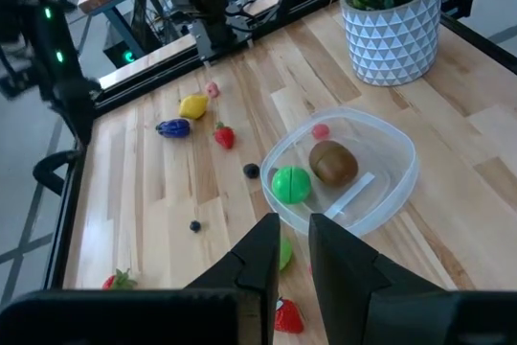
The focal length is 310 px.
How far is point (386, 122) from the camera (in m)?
0.44
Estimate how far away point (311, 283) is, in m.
0.35
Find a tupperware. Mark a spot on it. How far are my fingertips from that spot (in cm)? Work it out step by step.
Where the fingertips would meet: at (300, 229), depth ~ 11.0 cm
Tupperware: at (384, 171), depth ~ 39.9 cm
Ahead = object depth - fingertip depth = 39.9 - 11.0 = 28.9 cm
Right of the fingertips ~ 13.6 cm
Down from the fingertips ~ -2.5 cm
Total distance = sqrt(ahead**2 + right**2 + down**2) = sqrt(28.9**2 + 13.6**2 + (-2.5)**2) = 32.0 cm
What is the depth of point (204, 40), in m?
0.71
